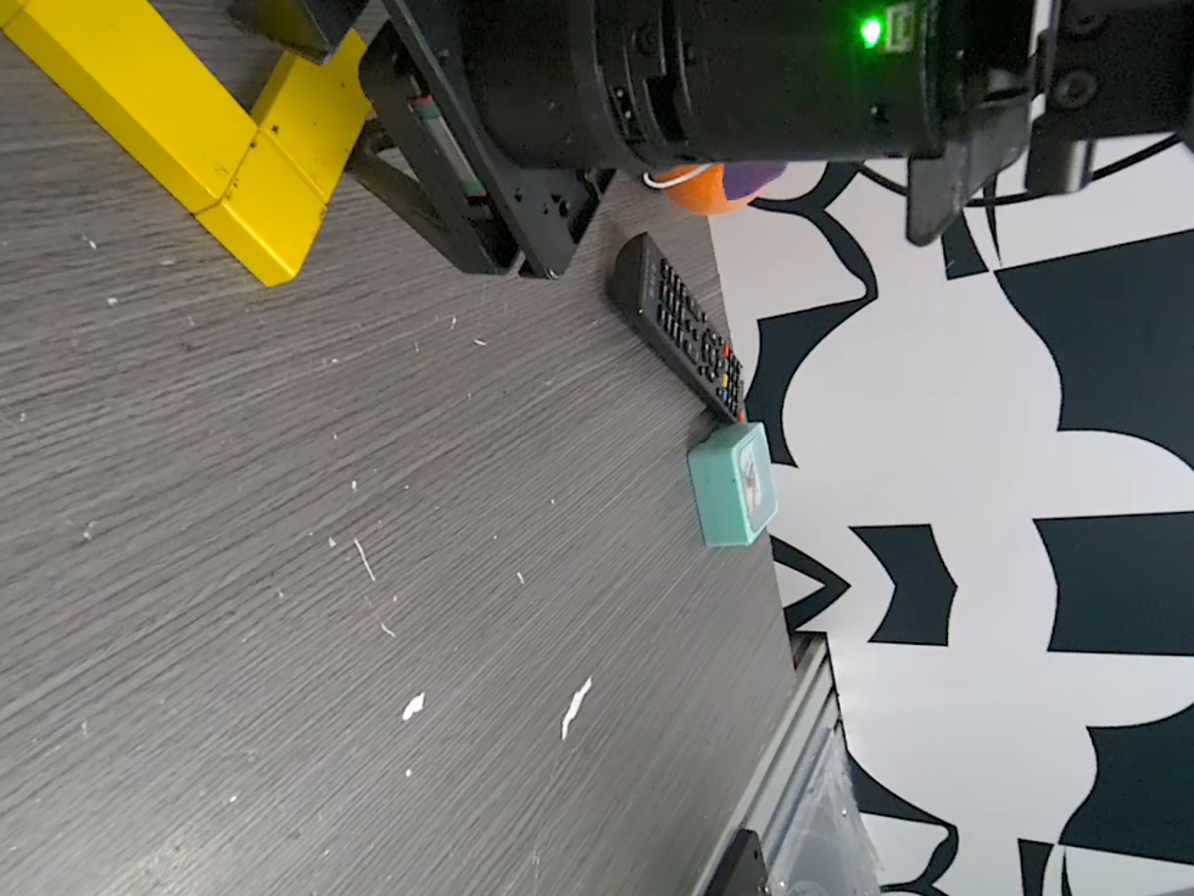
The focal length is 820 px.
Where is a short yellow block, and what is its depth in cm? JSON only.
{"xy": [93, 28], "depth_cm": 21.0}
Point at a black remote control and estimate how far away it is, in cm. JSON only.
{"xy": [645, 287], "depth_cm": 43.7}
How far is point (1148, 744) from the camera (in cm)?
58.1
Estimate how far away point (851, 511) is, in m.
0.64
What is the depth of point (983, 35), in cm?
13.6
